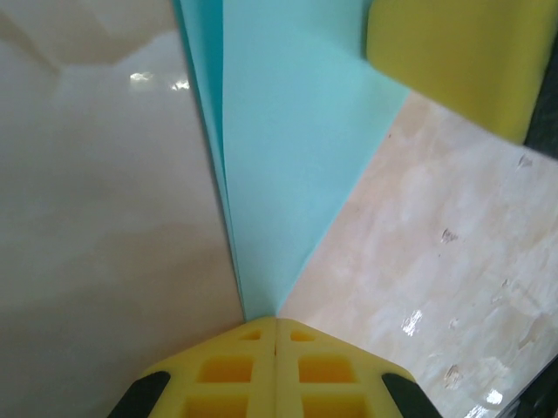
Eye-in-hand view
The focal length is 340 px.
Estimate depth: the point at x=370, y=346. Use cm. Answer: 12.7 cm.
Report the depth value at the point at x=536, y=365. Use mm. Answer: 283 mm.
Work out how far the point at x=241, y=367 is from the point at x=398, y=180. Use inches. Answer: 2.7 in.
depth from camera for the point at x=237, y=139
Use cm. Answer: 7.1 cm.
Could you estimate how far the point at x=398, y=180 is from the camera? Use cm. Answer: 10.3 cm.
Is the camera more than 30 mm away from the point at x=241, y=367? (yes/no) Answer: Yes.
